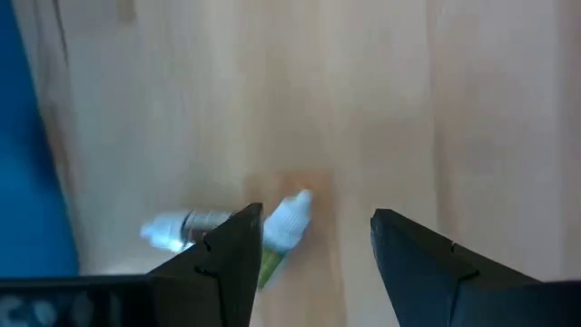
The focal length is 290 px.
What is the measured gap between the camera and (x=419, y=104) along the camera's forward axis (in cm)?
13.4

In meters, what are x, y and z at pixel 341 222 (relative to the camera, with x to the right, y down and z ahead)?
(0.024, 0.028, 0.145)

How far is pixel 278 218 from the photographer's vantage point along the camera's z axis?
5.22 inches

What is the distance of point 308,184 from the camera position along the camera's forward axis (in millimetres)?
146

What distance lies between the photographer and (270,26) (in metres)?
0.143

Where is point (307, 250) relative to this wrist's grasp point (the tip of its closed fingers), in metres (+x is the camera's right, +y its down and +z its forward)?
(-0.003, 0.024, 0.040)

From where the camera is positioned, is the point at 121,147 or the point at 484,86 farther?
the point at 121,147

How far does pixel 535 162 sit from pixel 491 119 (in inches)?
1.05

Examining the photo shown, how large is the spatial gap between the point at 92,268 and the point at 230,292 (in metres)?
0.155

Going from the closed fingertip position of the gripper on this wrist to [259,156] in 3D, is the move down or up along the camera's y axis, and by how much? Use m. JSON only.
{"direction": "up", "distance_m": 0.024}

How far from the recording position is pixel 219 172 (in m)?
0.154

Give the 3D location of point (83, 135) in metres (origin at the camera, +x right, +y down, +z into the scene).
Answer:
(-0.120, -0.017, 0.166)

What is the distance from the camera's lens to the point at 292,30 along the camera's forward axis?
0.141m

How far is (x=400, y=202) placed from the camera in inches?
5.49

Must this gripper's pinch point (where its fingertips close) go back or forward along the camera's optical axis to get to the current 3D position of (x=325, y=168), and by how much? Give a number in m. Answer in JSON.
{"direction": "forward", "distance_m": 0.035}

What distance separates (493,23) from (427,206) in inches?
3.37

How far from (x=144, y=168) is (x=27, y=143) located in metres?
0.063

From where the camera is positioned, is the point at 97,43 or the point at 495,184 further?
the point at 97,43

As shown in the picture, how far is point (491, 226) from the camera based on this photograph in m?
0.134

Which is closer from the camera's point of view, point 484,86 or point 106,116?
point 484,86

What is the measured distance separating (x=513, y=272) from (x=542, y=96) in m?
0.103

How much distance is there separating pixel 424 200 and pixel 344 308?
0.068 m

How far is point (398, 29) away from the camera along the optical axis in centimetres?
13.3

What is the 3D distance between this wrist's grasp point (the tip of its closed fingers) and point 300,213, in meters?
0.025

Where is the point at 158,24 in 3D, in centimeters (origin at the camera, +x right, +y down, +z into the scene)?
(-7.1, -7.4, 15.3)
